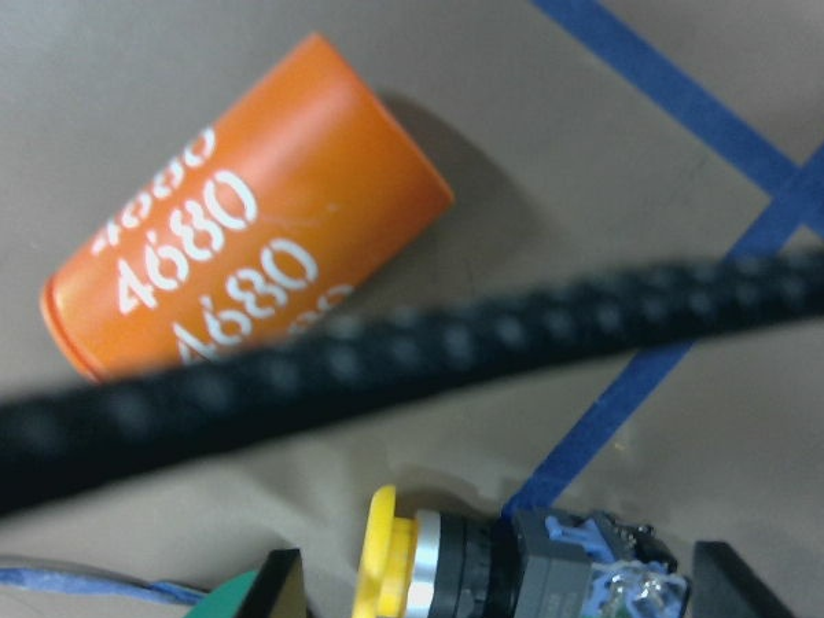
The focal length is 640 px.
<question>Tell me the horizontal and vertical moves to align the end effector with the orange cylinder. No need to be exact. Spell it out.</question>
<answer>left: four centimetres and up: nine centimetres</answer>
